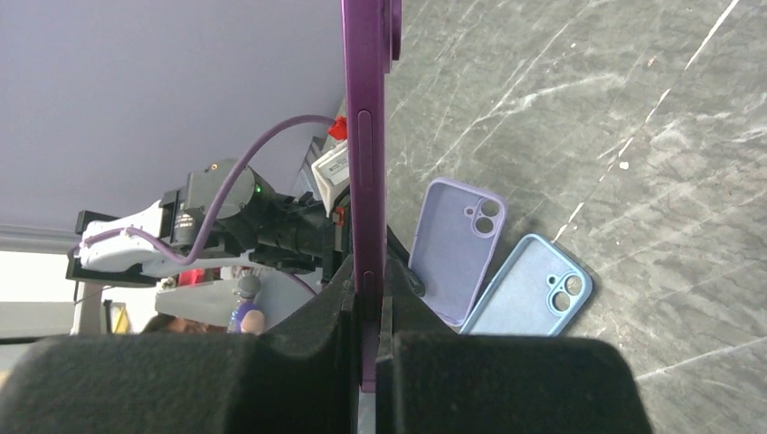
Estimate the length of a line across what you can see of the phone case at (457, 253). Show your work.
Actual size ≈ 7.9 cm
Opposite edges: (414, 239), (488, 264)
Size in pixels = √((488 - 414)² + (264 - 239)²) = 78 px
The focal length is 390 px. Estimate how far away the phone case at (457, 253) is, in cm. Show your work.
Distance from the camera = focal length · actual size / size in pixels = 390 · 7.9 / 78 = 39.5 cm
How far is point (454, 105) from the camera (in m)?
0.475
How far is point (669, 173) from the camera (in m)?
0.278
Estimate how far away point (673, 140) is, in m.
0.279
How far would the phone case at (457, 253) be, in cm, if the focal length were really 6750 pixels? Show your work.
Distance from the camera = focal length · actual size / size in pixels = 6750 · 7.9 / 78 = 683.7 cm
